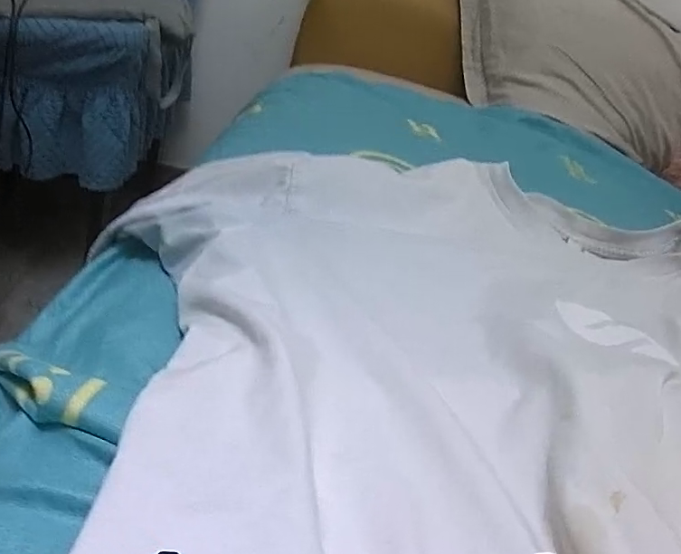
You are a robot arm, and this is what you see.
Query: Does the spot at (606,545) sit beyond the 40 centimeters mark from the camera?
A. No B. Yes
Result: A
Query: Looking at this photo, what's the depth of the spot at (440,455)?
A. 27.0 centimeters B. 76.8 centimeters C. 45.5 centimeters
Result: A
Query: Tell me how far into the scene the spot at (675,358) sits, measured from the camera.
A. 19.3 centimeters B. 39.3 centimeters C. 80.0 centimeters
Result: B
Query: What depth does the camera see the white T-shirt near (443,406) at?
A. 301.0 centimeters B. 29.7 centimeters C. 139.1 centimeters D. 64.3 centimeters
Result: B
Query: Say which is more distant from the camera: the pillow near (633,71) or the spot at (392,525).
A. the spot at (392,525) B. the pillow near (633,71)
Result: B
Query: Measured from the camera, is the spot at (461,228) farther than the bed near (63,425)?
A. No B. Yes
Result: B
